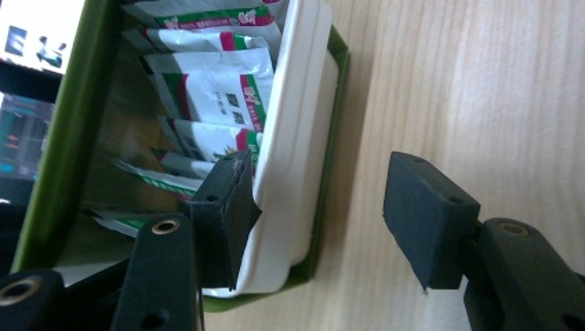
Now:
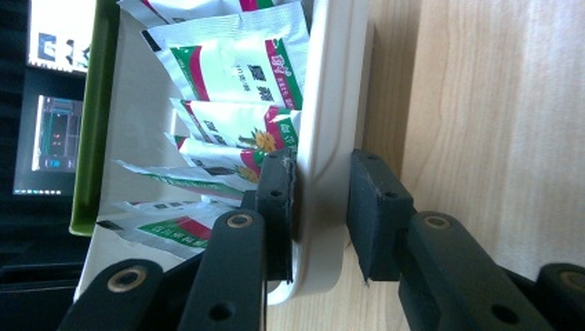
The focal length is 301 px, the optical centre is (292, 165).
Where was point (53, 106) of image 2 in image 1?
[14, 105]
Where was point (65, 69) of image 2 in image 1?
[34, 67]
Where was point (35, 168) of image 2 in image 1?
out of view
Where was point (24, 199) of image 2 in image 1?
out of view
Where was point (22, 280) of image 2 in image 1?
out of view
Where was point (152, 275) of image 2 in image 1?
on the gripper
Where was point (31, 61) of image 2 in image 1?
out of view
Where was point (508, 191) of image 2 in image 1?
out of view
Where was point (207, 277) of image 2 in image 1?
on the gripper
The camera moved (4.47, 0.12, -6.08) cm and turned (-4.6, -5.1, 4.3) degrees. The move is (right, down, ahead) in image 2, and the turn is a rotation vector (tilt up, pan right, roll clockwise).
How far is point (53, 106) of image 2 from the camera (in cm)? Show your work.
Same point in image 1: (14, 105)
Lens distortion: small
Without the rotation = (14, 105) rotated by (4.6, 5.1, -4.3) degrees = (52, 104)
Disparity in y = 104 - 106 = -2 px, too small to triangulate
Estimated depth: about 172.3 cm
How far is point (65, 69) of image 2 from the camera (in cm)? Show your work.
Same point in image 1: (34, 67)
Lens distortion: small
Without the rotation = (34, 67) rotated by (4.6, 5.1, -4.3) degrees = (64, 66)
Disparity in y = 66 - 69 = -3 px, too small to triangulate
Estimated depth: about 170.1 cm
